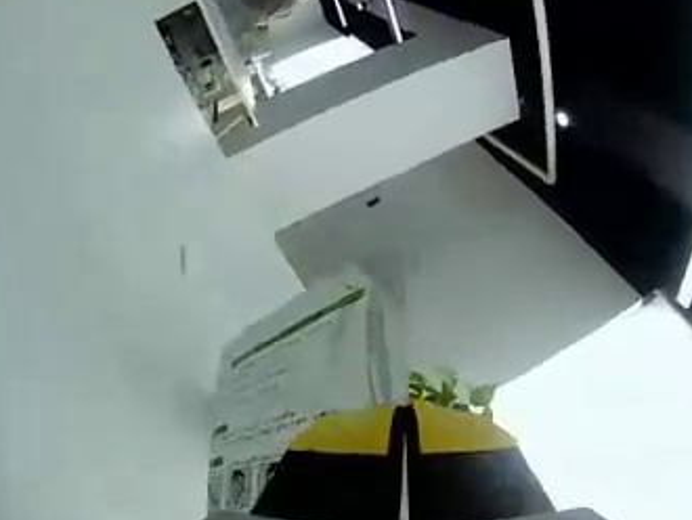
Q1. How far apart are point (667, 464) and the white table seen at (22, 240) in real space, point to point?
(1) 24.8 ft
(2) 15.2 ft
(3) 9.4 ft
A1. 3

Q2. How far apart are point (258, 128) and point (420, 131) in real space, point to point?
(1) 0.9 ft
(2) 1.8 ft
(3) 0.4 ft
(4) 3.6 ft
A2. 4

Q3. How far apart are point (665, 380) and point (160, 91) in real space, point to point?
(1) 9.5 ft
(2) 6.5 ft
A3. 1

Q4. How far apart are point (323, 193) and point (210, 74) in real space, point to point?
(1) 1.8 ft
(2) 4.3 ft
(3) 2.8 ft
(4) 6.5 ft
A4. 2

Q5. Check whether the distance from the camera to the white table seen at (22, 240) exceeds 0.37 ft.
(1) No
(2) Yes
A5. 2

Q6. What's the z-distance of point (667, 464) from the camera?
(1) 3.4 ft
(2) 1.1 ft
(3) 6.1 ft
(4) 1.9 ft
A6. 3

Q7. If you measured from the camera, how much farther would point (420, 131) be than point (665, 380)?
(1) 1.7 ft
(2) 2.5 ft
A7. 2

Q8. depth from camera for point (160, 91)
(1) 4.5 ft
(2) 2.4 ft
A8. 2

